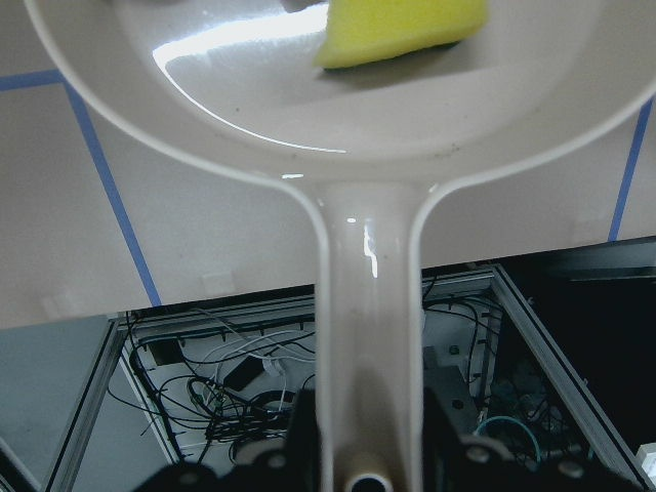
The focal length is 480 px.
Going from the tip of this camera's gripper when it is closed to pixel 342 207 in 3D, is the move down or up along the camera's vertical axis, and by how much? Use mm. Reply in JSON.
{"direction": "up", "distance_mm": 70}

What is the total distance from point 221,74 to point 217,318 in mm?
1161

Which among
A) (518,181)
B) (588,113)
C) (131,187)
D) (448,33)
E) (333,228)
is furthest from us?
(518,181)

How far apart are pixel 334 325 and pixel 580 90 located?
13.2 cm

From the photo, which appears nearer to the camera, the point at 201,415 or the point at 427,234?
the point at 427,234

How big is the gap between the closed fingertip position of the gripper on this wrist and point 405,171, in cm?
9.0

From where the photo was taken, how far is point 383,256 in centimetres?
14.4

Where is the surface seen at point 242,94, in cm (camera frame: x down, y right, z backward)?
(-6.7, -3.8, -20.8)

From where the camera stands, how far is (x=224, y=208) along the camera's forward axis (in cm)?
42.4

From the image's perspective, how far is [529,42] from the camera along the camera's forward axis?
200 mm

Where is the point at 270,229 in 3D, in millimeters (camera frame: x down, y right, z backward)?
(-17, -55, -441)

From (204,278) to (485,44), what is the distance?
33.8 cm

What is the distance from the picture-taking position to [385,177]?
15.5 centimetres

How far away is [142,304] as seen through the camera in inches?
18.41

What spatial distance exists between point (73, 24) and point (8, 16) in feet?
0.73

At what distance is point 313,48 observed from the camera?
0.21 meters

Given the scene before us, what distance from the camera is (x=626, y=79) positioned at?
0.543 feet

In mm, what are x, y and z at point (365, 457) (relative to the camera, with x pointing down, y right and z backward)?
(58, 10, -131)

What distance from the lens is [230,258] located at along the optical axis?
0.45m

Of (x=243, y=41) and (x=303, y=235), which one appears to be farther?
(x=303, y=235)

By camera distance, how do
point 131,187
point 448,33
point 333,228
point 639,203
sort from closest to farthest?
point 333,228
point 448,33
point 131,187
point 639,203

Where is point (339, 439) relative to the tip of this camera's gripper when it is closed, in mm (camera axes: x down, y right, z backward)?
(-4, -9, 27)

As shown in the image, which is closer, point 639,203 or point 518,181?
point 518,181

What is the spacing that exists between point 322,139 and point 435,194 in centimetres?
7.6

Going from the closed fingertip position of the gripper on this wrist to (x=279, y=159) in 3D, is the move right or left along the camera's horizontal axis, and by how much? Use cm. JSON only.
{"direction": "left", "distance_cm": 3.3}

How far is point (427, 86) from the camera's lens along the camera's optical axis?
208 mm

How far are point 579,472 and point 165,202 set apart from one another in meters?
0.38
